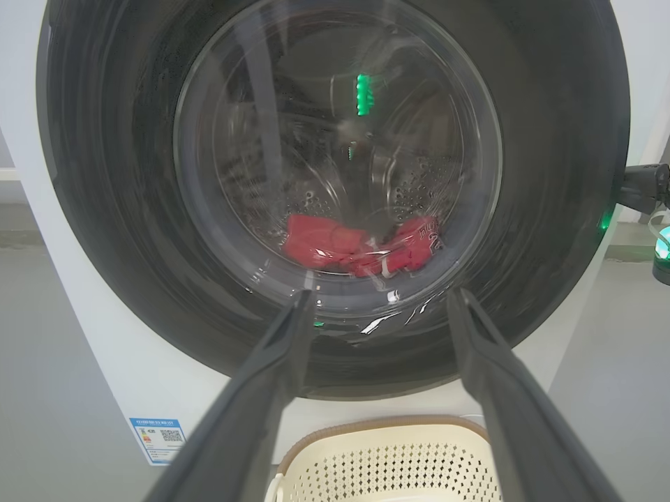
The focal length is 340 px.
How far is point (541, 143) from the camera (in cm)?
28.5
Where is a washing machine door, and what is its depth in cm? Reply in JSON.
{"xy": [548, 208], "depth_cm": 30.8}
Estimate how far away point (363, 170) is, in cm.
39.4
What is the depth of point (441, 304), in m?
0.376
